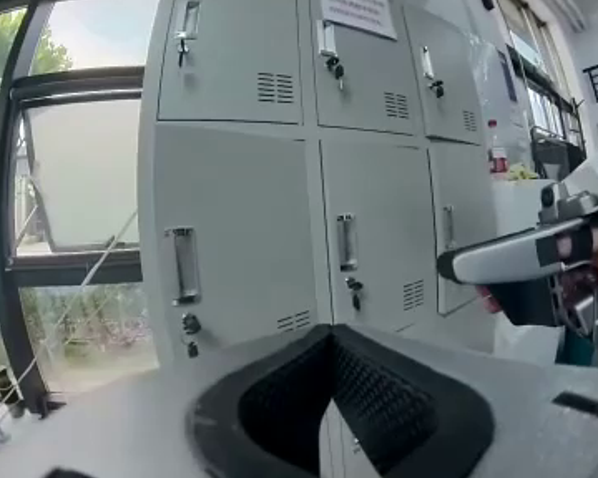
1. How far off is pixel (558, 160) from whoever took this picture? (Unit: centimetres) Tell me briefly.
I'd say 133.8 cm.
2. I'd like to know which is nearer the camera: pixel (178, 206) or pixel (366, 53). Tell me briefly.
Pixel (178, 206) is closer to the camera.
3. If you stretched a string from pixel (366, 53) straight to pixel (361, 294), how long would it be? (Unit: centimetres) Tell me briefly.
It's about 54.8 cm.
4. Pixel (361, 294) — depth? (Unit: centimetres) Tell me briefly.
Roughly 49.9 cm.
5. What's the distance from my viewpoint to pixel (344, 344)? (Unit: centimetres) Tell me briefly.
That's 10.3 cm.
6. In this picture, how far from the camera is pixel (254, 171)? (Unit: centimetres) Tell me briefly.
Roughly 40.4 cm from the viewpoint.
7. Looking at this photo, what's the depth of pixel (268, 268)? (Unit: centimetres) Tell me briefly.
It's roughly 42.1 cm from the lens.
